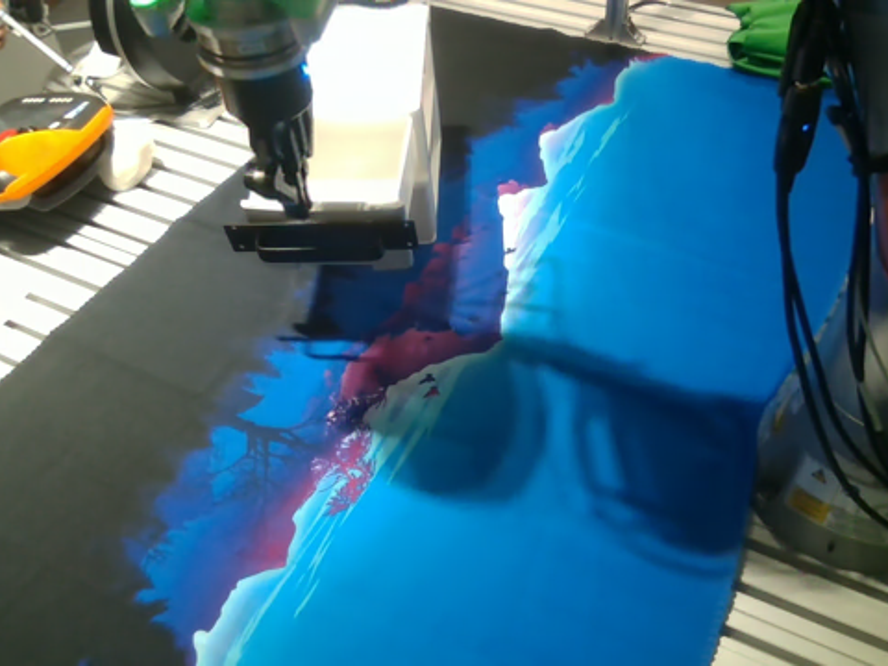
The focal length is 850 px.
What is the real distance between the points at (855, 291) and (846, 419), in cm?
10.2
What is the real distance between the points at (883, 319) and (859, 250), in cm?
6.1
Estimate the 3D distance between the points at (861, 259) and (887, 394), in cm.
11.0
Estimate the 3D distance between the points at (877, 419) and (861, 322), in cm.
7.6
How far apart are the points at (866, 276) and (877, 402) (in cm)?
10.0
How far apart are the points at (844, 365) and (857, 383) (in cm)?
1.8
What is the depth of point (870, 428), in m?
0.67
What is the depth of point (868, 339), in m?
0.67
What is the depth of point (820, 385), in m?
0.70
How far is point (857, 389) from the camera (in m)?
0.67
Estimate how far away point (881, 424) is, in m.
0.66
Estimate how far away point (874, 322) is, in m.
0.67
